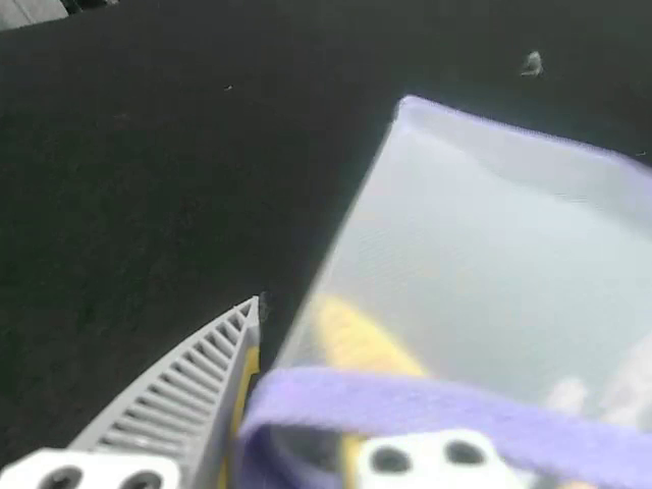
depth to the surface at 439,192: 23 centimetres.
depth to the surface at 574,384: 18 centimetres.
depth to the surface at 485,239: 21 centimetres.
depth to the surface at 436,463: 7 centimetres.
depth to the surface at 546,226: 22 centimetres.
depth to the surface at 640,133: 28 centimetres.
